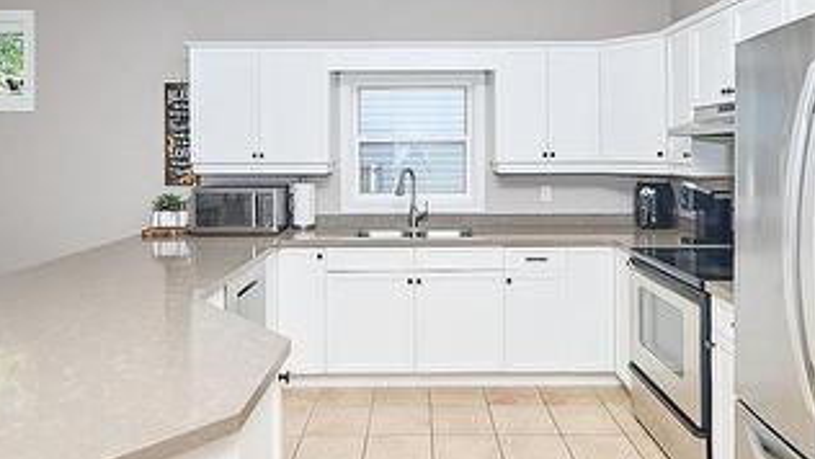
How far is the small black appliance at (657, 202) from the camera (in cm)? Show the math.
Endpoints: (654, 180), (654, 229)
Actual span ≈ 29.7 cm
Span in pixels = 229 - 180 = 49 px
Focal length ≈ 640 px
Distance = focal length · actual span / span in pixels = 640 · 29.7 / 49 = 387.9 cm
